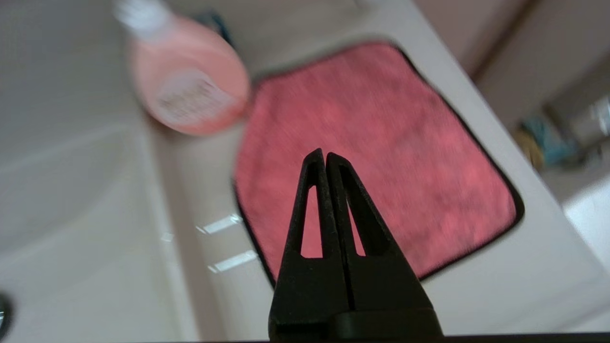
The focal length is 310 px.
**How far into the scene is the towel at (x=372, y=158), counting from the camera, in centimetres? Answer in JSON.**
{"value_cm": 35.0}

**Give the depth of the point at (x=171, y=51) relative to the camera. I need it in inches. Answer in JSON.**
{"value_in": 10.3}

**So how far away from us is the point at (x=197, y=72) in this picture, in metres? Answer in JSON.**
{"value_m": 0.282}

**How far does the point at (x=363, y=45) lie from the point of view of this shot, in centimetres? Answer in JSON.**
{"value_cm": 39.3}

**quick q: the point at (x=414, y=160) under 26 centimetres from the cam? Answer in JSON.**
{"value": false}

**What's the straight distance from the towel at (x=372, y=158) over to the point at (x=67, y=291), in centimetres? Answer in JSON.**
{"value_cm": 40.8}

